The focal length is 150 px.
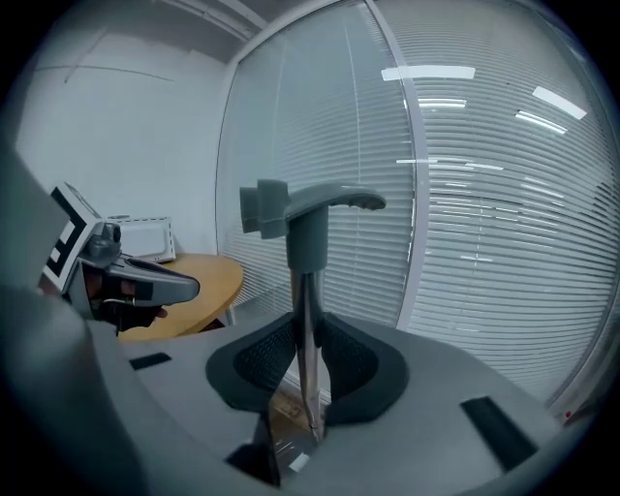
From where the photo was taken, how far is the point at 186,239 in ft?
2.609

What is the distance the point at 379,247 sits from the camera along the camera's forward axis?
37.4cm

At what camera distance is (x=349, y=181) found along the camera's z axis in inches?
15.51

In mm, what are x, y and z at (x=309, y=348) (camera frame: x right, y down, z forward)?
(-2, 79, 99)

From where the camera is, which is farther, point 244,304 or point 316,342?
point 244,304

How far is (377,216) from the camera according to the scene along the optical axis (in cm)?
36.7

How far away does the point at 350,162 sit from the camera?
38.3 centimetres

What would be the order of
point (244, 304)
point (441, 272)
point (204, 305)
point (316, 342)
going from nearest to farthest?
1. point (316, 342)
2. point (441, 272)
3. point (204, 305)
4. point (244, 304)

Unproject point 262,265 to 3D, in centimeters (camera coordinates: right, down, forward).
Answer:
(-23.0, 9.6, 65.2)

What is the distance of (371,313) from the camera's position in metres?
0.404

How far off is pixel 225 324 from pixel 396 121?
1.523 metres

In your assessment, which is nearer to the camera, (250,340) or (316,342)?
(250,340)

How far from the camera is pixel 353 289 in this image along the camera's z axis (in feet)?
1.409

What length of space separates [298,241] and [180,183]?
1.151 meters

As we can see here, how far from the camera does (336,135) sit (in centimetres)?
39.0

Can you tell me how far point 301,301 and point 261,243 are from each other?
23.28 inches

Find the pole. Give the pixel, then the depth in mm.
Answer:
(305,321), 92 mm

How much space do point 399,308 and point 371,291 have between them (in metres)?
0.095

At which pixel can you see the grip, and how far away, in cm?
(310, 205), 7.0 cm
